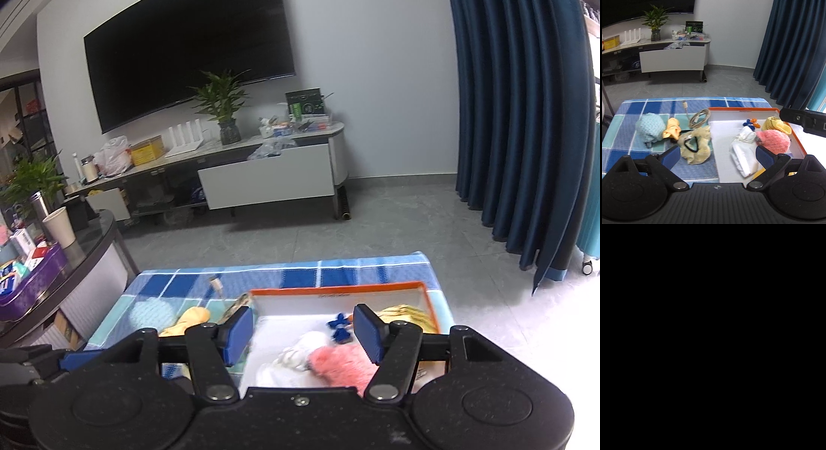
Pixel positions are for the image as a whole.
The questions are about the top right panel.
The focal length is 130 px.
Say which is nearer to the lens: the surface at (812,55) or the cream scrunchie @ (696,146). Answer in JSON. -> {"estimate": "cream scrunchie @ (696,146)"}
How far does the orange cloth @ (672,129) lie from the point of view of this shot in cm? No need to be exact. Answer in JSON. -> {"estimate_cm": 28}
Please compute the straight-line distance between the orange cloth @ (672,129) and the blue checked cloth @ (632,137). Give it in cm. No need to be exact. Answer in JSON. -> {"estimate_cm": 11}
